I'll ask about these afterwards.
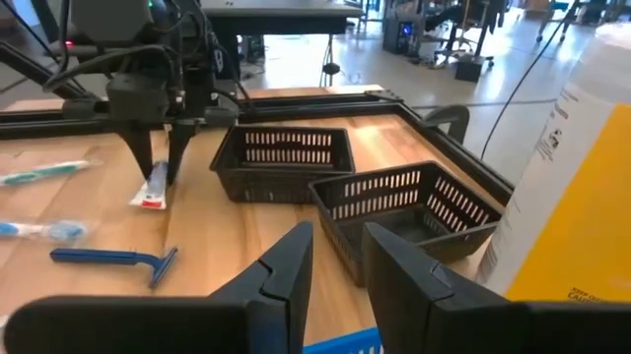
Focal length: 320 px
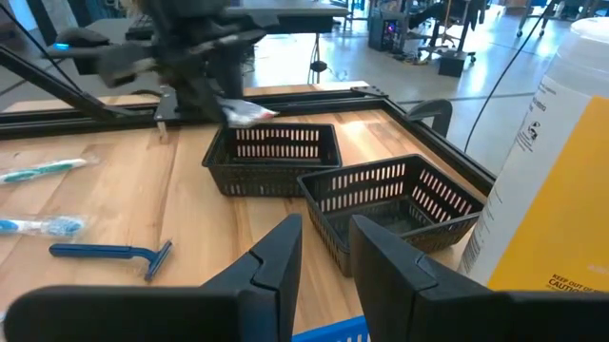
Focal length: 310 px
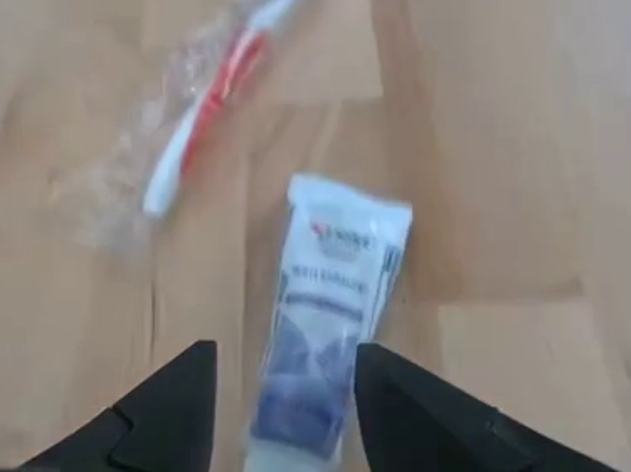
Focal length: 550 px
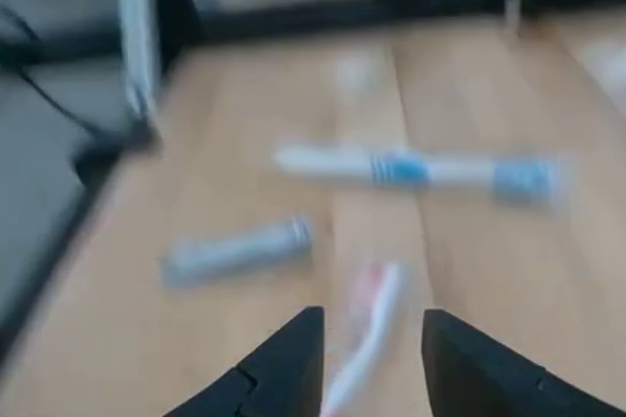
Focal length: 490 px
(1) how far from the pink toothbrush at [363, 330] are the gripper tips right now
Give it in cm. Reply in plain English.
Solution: approx 10.3cm
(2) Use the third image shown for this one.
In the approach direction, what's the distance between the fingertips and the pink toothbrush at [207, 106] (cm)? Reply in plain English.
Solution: 9.6cm from the fingertips.
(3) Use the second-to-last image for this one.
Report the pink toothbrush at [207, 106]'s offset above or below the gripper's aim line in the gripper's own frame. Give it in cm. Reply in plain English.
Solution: I'd say 4.2cm up.
